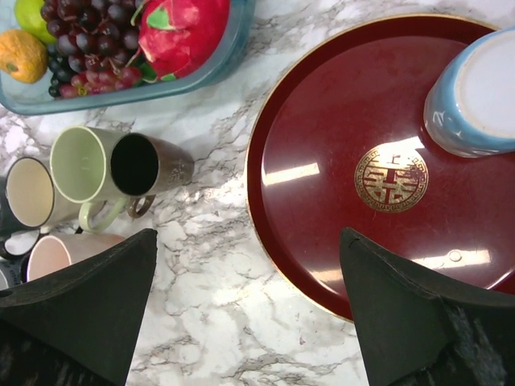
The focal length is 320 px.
**Question:** When pixel columns are numbered from the left, which object has the smaller column index, the mug @ (x=475, y=96) or the cups @ (x=81, y=165)? Answer in JSON.
**Answer:** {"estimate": "the cups"}

**Question:** Tapping the cups @ (x=81, y=165) on its right edge sends it which way, toward the centre or away from the centre of the image? Answer in JSON.
**Answer:** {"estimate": "away from the centre"}

**Question:** Would taping a card over the right half of the image leave the mug @ (x=475, y=96) mostly uncovered? Answer in JSON.
**Answer:** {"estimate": "no"}

